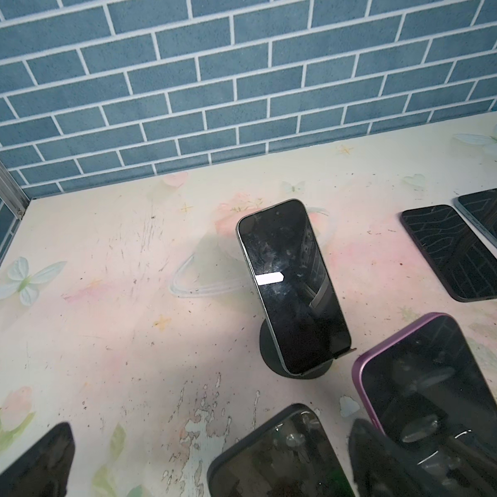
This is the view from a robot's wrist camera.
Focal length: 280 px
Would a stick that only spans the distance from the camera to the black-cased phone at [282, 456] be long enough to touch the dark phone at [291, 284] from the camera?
no
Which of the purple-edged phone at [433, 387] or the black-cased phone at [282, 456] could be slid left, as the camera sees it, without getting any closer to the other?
the black-cased phone
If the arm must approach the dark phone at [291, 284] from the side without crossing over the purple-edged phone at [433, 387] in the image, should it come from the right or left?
left
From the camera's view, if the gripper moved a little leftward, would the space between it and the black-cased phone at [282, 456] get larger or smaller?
larger
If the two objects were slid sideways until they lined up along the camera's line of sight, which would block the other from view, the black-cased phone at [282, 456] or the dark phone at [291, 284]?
the black-cased phone
